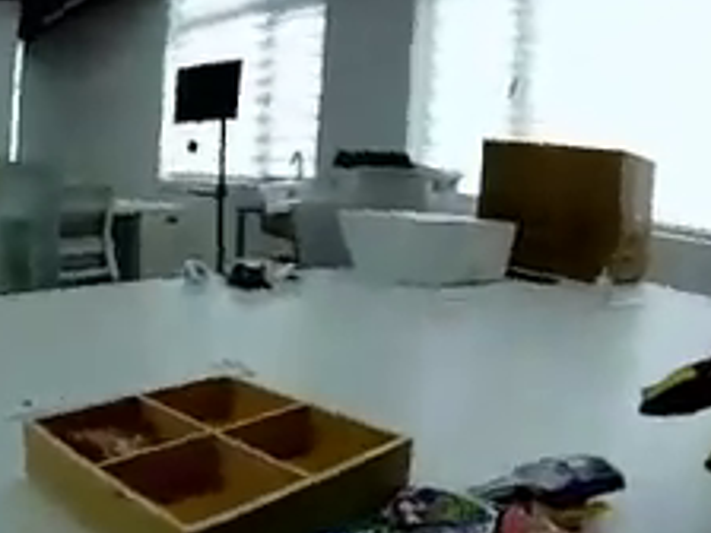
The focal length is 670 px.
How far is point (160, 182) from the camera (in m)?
4.651
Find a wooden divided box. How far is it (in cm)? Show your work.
Pixel: (204, 477)
Edge pixels: (76, 517), (403, 438)
Apparent size = √((403 − 76)² + (517 − 438)²) = 336 px
Real size ≈ 23.4 cm
Depth = focal length × real size ÷ apparent size = 670 × 23.4 ÷ 336 = 46.7 cm
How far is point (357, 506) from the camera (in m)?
0.435
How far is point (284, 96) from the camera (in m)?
3.705
